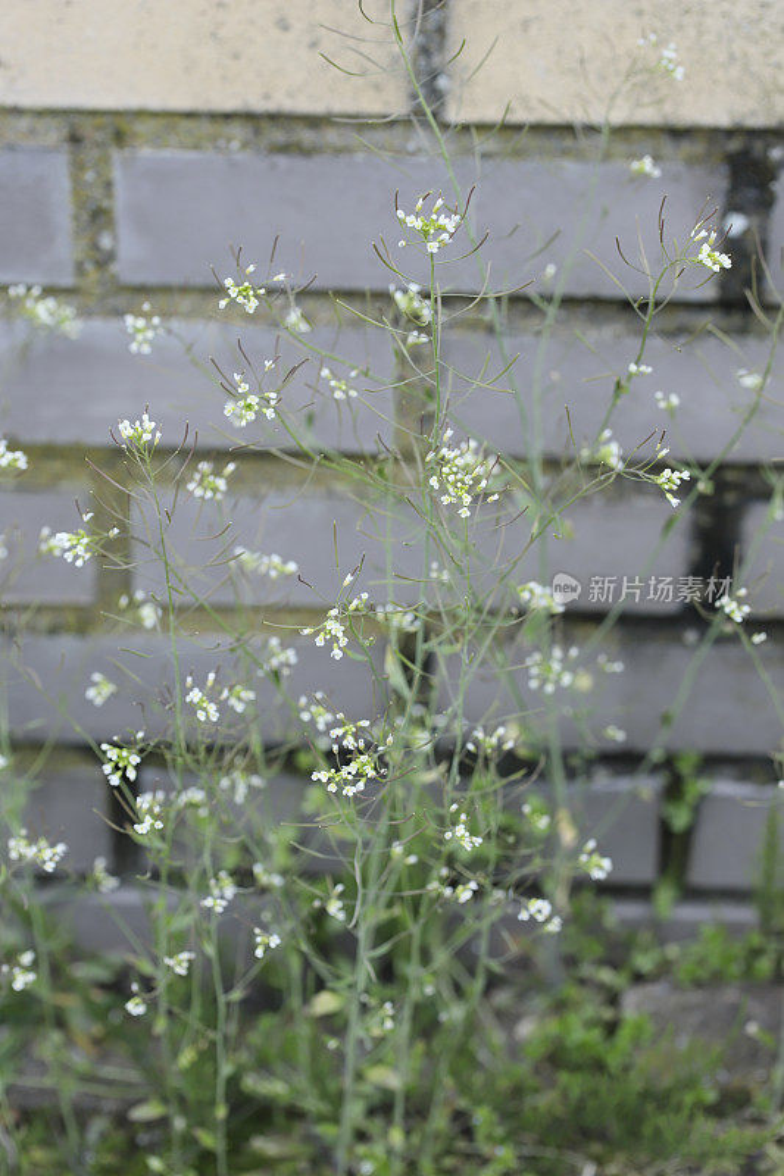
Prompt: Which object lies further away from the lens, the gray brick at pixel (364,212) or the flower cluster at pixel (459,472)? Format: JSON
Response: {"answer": "gray brick"}

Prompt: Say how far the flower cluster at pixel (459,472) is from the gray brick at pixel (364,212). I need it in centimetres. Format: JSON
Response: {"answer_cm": 17.3}

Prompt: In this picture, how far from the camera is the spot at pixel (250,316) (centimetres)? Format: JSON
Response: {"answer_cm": 55.5}

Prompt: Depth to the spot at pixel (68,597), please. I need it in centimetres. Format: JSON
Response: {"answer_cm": 58.4}

